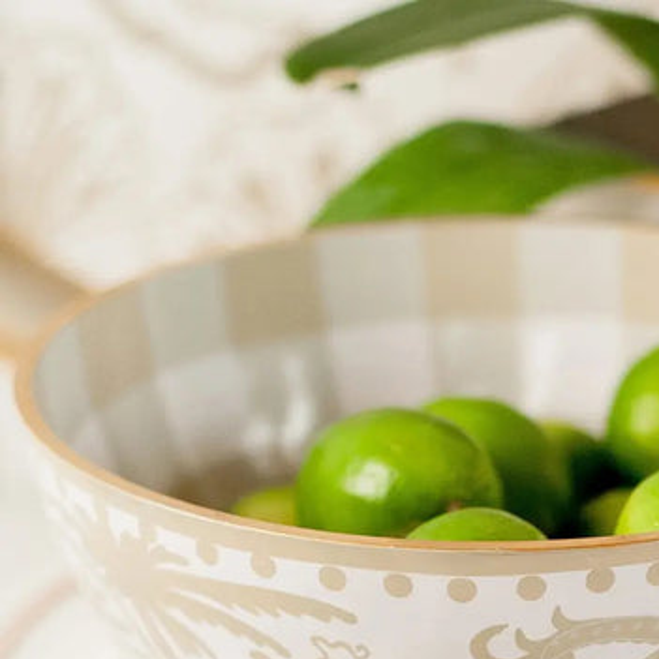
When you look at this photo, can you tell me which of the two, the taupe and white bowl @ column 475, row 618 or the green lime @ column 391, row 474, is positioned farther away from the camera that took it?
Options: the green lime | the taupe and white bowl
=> the green lime
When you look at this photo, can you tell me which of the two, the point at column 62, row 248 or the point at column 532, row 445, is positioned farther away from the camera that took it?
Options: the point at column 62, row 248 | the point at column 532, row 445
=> the point at column 62, row 248
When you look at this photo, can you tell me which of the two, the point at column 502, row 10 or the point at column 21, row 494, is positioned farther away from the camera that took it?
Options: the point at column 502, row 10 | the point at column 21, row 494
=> the point at column 21, row 494
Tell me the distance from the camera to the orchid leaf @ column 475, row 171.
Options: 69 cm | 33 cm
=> 69 cm
